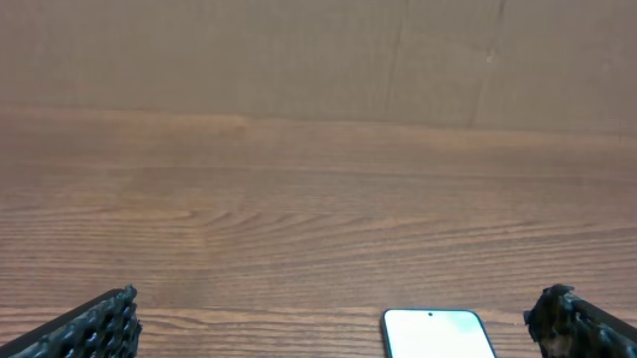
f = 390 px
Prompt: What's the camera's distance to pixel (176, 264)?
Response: Close to 0.333 metres.

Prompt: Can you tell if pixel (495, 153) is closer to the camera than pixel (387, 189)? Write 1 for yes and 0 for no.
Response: 0

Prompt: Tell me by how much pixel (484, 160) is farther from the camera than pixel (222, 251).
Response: by 0.190 metres

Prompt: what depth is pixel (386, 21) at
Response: Around 0.561 metres.

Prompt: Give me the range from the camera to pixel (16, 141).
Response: About 0.491 metres.

